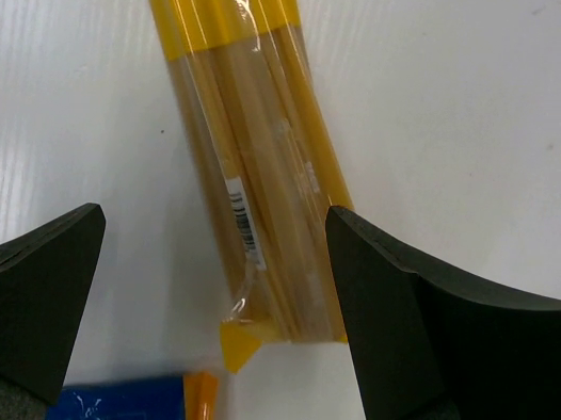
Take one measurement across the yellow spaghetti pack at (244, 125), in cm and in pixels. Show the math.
Real size ≈ 5.8 cm
Edge pixels: (189, 138), (317, 109)
Apparent size = sqrt((317 - 189)^2 + (138 - 109)^2) = 131 px
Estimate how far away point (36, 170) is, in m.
0.191
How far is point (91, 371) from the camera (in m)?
0.214
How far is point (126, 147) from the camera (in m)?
0.191
